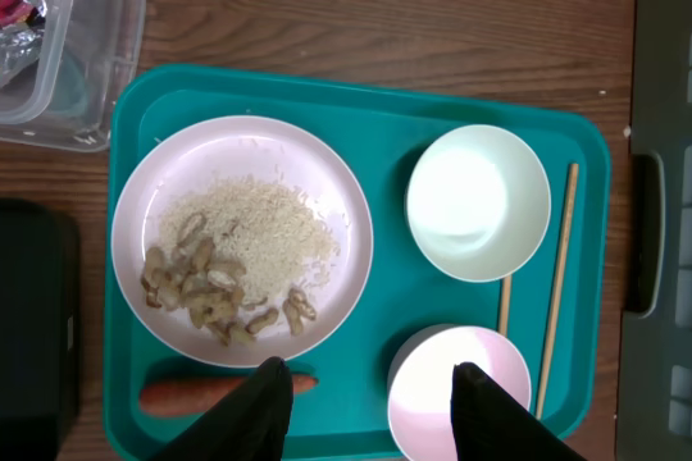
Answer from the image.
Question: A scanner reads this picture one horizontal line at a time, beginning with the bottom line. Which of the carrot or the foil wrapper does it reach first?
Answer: The carrot.

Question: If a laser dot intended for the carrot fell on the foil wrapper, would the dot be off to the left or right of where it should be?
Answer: Left.

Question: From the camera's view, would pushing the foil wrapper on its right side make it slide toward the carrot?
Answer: No.

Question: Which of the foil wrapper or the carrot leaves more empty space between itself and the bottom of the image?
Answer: The foil wrapper.

